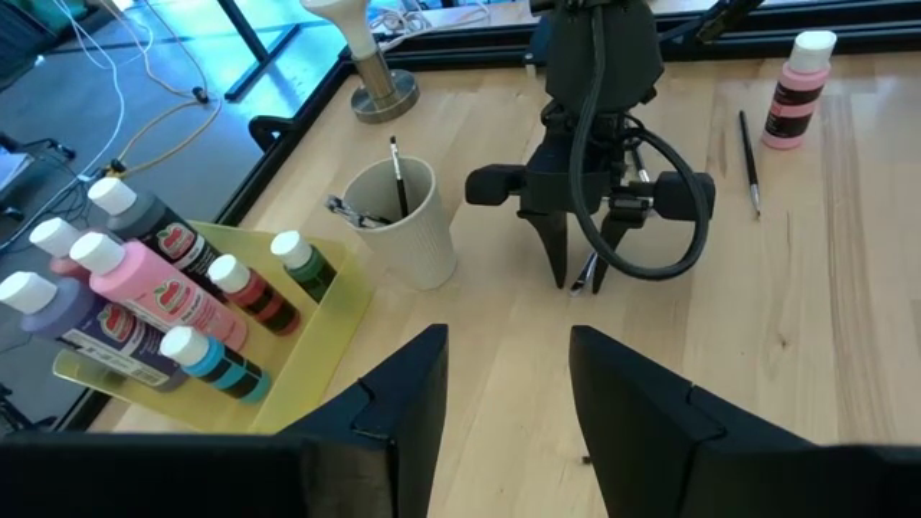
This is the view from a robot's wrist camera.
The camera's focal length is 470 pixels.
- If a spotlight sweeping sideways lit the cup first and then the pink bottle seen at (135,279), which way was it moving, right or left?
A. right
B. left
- B
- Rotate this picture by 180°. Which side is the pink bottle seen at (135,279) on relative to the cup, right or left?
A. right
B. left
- A
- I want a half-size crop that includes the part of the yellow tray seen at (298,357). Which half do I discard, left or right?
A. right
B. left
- A
